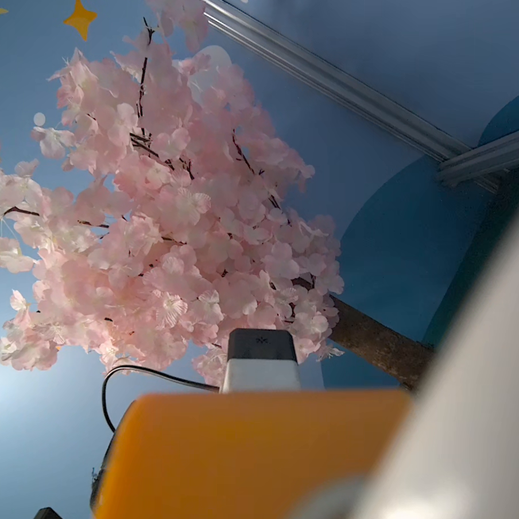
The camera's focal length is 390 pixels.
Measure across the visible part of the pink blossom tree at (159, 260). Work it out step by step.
True size ≈ 44.2 cm
Opposite edges: (6, 363), (305, 164)
Size in pixels = sqrt((305 - 6)^2 + (363 - 164)^2) = 359 px
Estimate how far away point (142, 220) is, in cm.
40.9
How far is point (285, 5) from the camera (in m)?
0.58
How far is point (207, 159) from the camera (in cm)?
45.0
